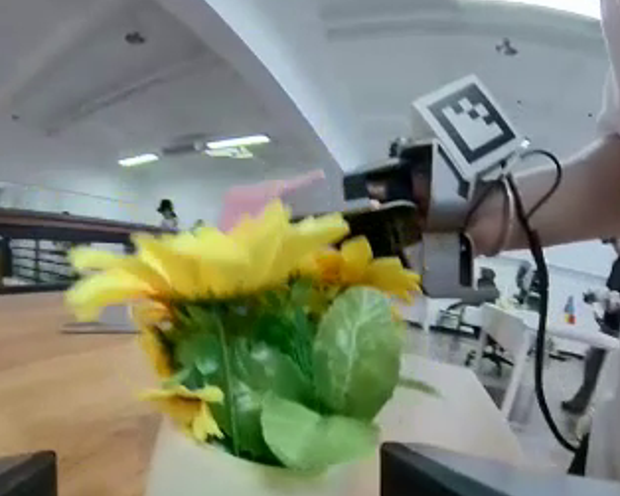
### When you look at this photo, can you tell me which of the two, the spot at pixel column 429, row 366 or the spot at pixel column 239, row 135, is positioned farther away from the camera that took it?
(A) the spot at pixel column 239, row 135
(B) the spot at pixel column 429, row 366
A

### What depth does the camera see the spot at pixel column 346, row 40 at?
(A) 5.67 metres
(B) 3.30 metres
B

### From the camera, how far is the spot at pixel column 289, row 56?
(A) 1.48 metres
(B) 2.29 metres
B

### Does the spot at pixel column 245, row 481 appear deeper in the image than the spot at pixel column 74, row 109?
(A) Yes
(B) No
B

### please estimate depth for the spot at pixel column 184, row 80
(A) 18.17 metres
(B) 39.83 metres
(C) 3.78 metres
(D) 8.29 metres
C

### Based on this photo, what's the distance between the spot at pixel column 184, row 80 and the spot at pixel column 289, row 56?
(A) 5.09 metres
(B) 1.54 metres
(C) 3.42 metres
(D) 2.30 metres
D

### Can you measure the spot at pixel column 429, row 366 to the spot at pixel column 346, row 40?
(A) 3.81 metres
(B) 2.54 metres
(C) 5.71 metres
A

